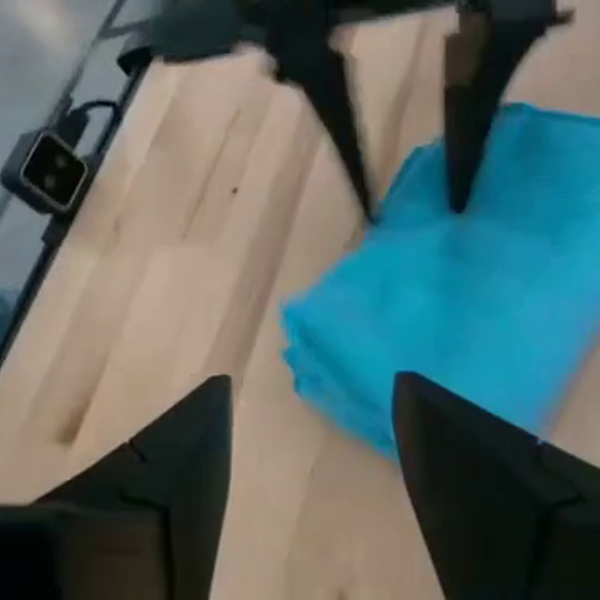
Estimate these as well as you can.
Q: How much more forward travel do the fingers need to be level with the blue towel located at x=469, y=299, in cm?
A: 9.5 cm
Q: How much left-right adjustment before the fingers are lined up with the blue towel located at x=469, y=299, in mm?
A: 68 mm right
